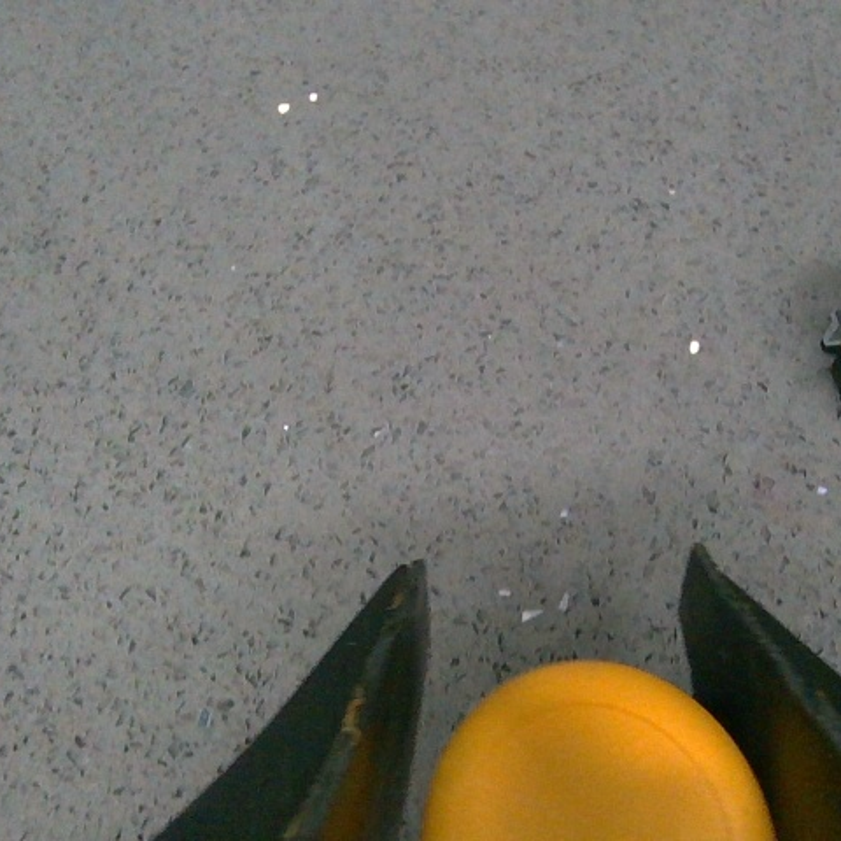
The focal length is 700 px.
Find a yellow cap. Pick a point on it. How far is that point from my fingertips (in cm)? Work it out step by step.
Where the fingertips would meet: at (540, 578), depth ≈ 10.2 cm
Yellow cap: at (579, 752), depth ≈ 7.2 cm
Forward = object depth - fingertip depth = 7.2 - 10.2 = -3.0 cm
Right of the fingertips ≈ 0.1 cm
Down from the fingertips ≈ 1.2 cm
Total distance = sqrt(forward^2 + right^2 + down^2) = sqrt((-3.0)^2 + 0.1^2 + 1.2^2) = 3.2 cm
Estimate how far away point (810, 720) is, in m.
0.069
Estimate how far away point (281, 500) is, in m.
0.178
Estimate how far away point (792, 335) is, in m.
0.197
